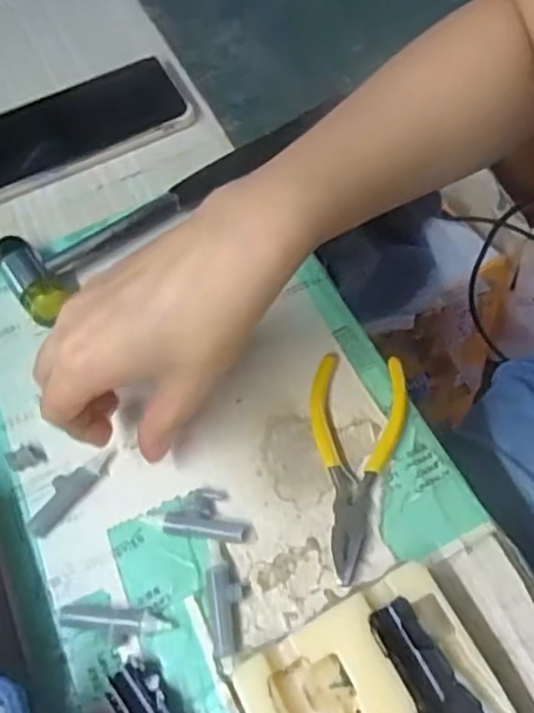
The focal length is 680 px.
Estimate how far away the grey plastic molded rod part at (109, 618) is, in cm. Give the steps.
Edges: (58, 613), (172, 623)
Real span parallel to the image plane ≈ 5.0 cm
Span in pixels = √((172 - 58)² + (623 - 613)²) = 114 px
Depth = focal length × real span / span in pixels = 680 × 5.0 / 114 = 29.8 cm
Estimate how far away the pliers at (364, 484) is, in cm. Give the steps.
Edges: (338, 356), (338, 580)
Real span parallel to the image plane ≈ 10.9 cm
Span in pixels = 580 - 356 = 224 px
Depth = focal length × real span / span in pixels = 680 × 10.9 / 224 = 33.1 cm
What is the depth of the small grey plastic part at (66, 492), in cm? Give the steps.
Edges: (112, 447), (28, 533)
Real span parallel to the image plane ≈ 5.8 cm
Span in pixels = √((112 - 28)² + (533 - 447)²) = 120 px
Depth = focal length × real span / span in pixels = 680 × 5.8 / 120 = 32.9 cm
